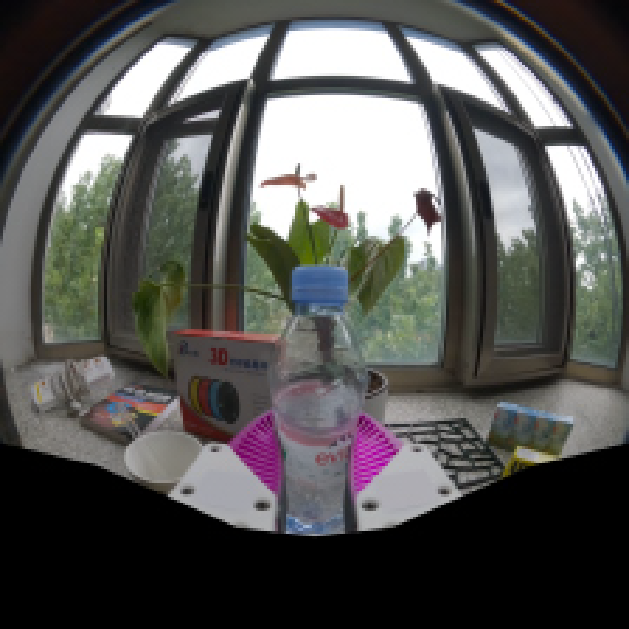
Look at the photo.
[INFO] distance from camera to the surface at (467, 138): 513 mm
[INFO] depth at the surface at (445, 254): 664 mm
[INFO] camera depth of the surface at (310, 167): 696 mm
[INFO] the surface at (206, 464) camera range: 78 mm
